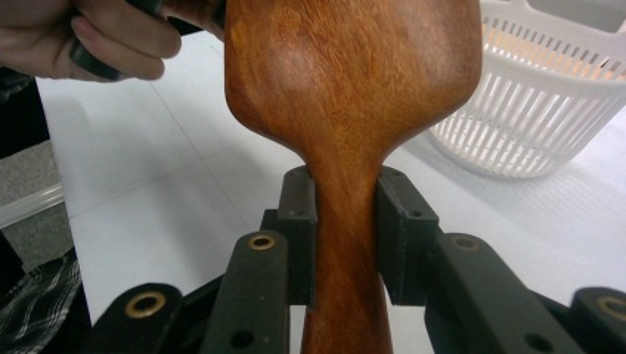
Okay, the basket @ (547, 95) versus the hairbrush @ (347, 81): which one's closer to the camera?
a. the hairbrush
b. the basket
a.
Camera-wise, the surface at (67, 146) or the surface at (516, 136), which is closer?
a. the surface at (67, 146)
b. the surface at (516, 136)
b.
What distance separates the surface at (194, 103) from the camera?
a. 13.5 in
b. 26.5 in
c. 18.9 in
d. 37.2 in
a.
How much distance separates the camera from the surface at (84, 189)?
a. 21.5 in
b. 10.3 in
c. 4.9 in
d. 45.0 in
b.
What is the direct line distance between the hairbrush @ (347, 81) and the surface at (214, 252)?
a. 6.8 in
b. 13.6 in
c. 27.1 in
a.
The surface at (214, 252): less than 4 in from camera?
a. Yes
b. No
b.
